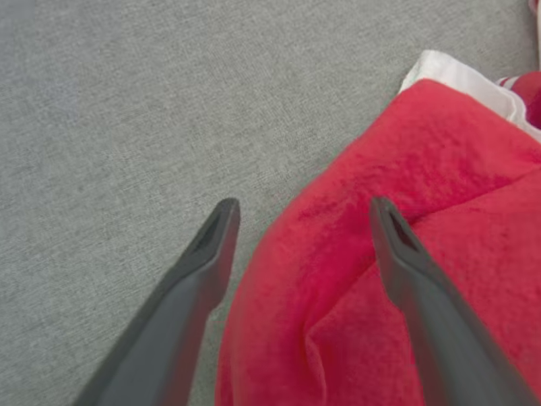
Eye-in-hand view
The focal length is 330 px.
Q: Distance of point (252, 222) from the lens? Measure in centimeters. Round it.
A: That's 15 cm.
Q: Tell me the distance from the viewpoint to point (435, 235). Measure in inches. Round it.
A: 4 in or so.
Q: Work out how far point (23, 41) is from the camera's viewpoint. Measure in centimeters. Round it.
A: It's 17 cm away.
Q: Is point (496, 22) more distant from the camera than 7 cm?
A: yes
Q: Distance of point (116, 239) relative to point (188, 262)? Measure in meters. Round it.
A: Straight line: 0.08 m.
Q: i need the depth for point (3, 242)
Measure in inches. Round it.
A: It's 6 in away.
